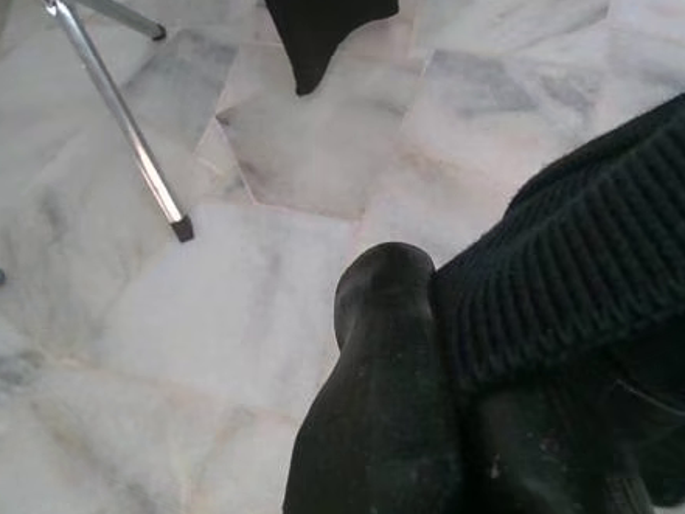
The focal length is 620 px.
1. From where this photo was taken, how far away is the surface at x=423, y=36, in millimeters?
972 mm or so.
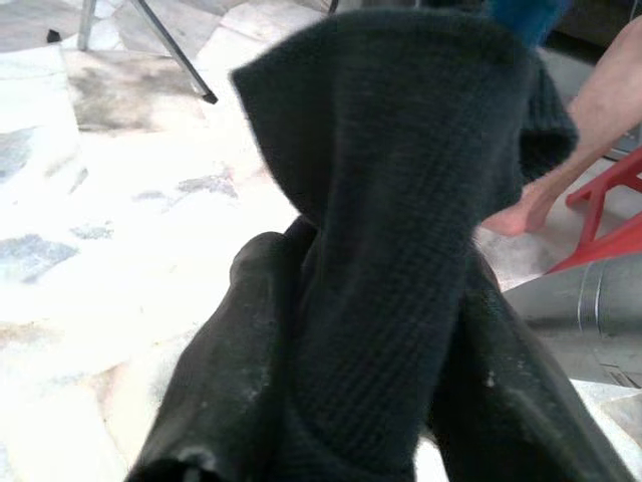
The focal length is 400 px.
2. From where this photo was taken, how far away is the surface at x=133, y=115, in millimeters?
1017 mm or so.
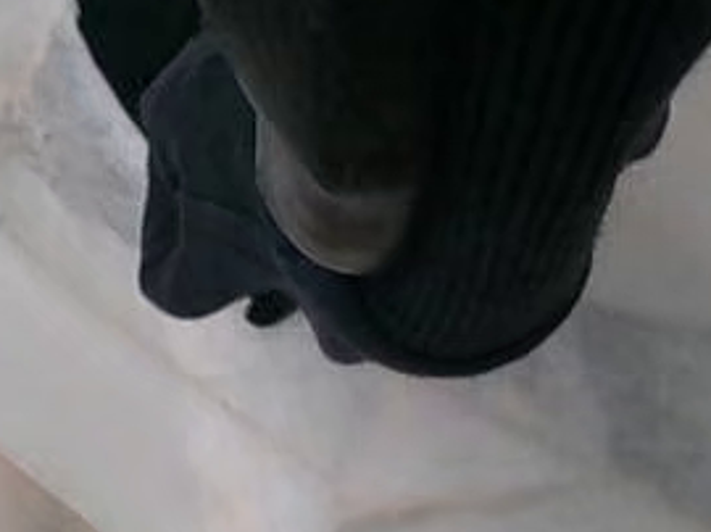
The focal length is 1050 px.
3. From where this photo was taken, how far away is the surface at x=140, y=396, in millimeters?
655 mm or so.
